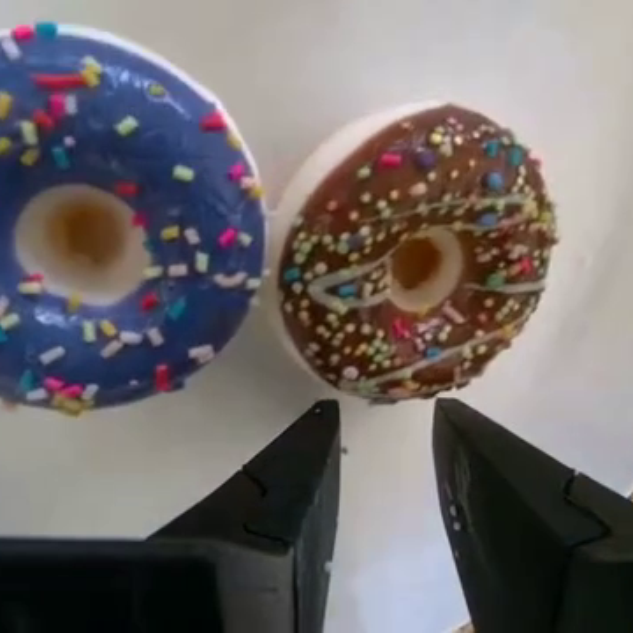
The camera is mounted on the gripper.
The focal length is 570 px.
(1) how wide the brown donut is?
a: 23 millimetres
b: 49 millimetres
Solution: b: 49 millimetres
